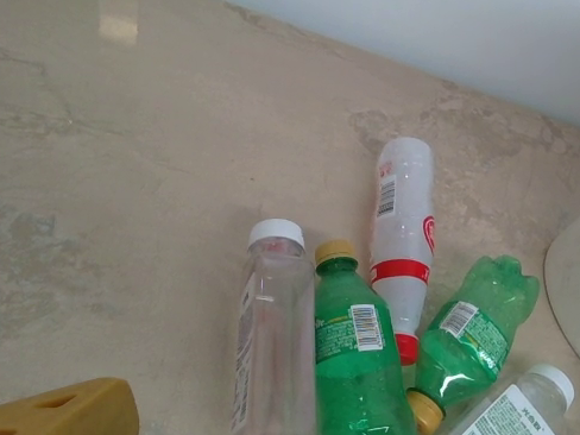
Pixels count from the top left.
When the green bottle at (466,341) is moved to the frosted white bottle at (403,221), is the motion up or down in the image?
up
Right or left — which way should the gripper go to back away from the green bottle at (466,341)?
left
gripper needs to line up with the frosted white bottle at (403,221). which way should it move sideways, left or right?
right
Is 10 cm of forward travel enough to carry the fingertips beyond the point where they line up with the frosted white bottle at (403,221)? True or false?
false
